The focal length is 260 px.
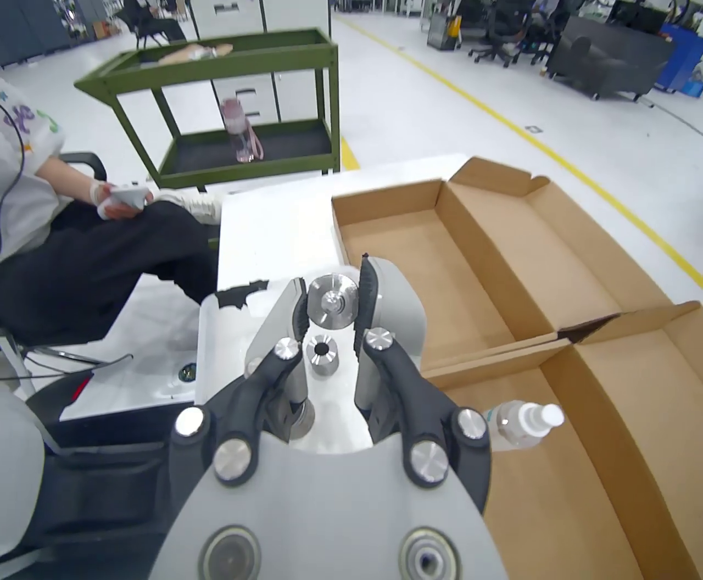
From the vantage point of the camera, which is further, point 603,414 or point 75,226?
point 75,226

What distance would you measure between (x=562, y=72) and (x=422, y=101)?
1574 mm

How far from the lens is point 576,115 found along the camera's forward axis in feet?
6.64

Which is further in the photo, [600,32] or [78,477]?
[600,32]

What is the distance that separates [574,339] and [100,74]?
1.19 m

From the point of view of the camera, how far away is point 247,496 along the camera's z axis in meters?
0.05

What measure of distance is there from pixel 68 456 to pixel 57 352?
0.981ft

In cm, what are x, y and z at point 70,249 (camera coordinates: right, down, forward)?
(-42.9, -4.3, 38.8)

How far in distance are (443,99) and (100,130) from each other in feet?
9.87

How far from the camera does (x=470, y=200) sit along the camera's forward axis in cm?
44.2

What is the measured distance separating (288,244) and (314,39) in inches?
34.39

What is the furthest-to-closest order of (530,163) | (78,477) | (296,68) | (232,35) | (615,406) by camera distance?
(530,163), (232,35), (296,68), (78,477), (615,406)

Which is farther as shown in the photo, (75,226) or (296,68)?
(296,68)

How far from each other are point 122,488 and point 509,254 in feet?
2.82

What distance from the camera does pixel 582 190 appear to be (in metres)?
1.43

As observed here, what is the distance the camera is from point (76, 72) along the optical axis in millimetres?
3074

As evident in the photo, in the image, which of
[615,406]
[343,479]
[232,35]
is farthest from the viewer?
[232,35]

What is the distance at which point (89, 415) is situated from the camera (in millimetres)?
528

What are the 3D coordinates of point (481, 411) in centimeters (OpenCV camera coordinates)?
(16.7, 16.3, 30.5)

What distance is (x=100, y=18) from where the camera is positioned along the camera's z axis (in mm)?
3721

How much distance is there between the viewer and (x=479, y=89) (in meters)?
2.38

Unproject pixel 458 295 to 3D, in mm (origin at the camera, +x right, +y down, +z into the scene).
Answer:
(177, 29, 401)

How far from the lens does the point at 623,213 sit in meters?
1.30
